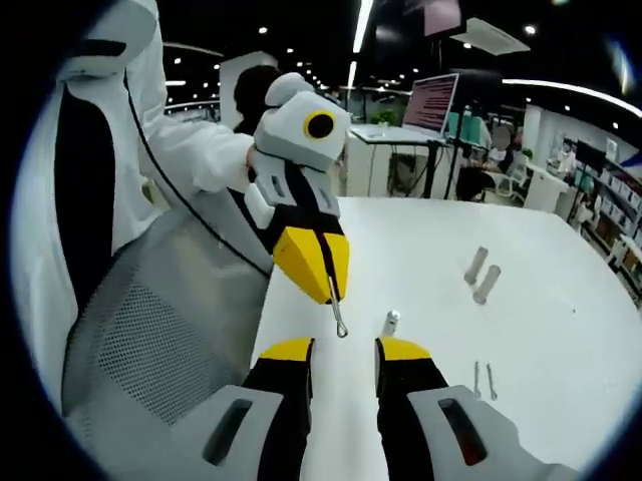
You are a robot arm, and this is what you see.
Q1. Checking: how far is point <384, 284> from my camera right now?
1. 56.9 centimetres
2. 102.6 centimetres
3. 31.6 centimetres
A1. 3.

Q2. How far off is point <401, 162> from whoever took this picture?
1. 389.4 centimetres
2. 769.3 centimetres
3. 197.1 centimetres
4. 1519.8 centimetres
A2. 3.

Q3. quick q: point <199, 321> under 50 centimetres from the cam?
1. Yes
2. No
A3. 1.

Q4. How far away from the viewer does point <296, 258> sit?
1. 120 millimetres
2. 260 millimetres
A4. 1.

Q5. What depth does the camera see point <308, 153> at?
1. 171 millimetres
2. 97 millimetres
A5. 1.

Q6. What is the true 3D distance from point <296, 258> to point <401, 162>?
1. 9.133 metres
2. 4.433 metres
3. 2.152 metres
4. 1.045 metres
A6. 3.

